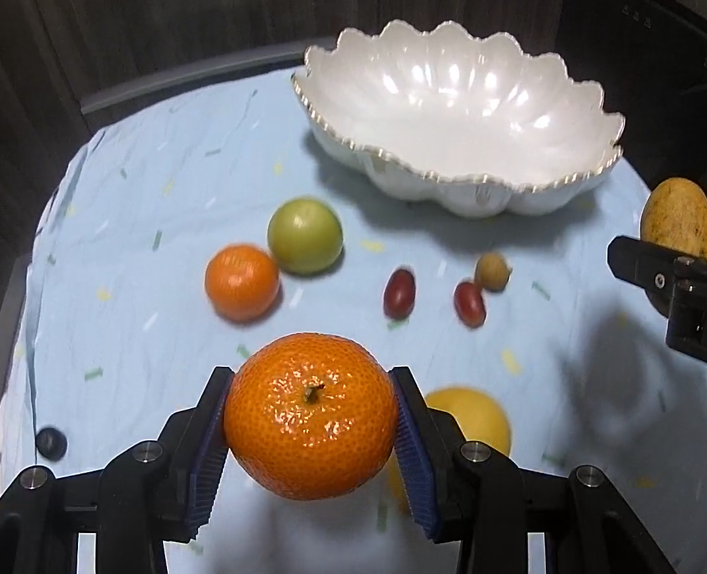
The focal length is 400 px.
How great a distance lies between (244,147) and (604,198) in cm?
32.5

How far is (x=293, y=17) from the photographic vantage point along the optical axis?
572 mm

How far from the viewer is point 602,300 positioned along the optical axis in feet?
0.783

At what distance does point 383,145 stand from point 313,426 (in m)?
0.290

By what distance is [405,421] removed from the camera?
9.0 centimetres

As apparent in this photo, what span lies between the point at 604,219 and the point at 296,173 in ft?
0.855

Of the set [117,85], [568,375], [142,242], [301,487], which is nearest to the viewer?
[301,487]

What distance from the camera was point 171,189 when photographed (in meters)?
0.304

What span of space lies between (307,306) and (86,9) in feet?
2.119

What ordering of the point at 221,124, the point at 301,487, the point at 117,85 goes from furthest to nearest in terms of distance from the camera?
the point at 117,85
the point at 221,124
the point at 301,487

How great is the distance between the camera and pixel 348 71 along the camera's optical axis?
349mm

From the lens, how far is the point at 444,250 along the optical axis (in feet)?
0.875

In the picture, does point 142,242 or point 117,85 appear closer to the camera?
point 142,242

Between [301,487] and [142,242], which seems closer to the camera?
[301,487]

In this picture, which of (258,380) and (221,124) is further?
(221,124)

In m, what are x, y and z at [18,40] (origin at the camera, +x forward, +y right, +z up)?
(0.403, -0.567, 0.432)

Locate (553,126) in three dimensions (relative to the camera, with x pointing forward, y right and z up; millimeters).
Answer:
(332, 200, 153)

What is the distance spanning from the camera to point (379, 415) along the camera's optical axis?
0.091 meters

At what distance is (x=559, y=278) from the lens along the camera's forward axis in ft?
0.825

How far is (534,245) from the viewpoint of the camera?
0.268 meters

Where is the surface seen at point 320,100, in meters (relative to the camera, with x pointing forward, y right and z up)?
(0.307, -0.025, 0.156)

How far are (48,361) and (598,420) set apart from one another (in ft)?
1.143

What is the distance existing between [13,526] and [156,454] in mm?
35
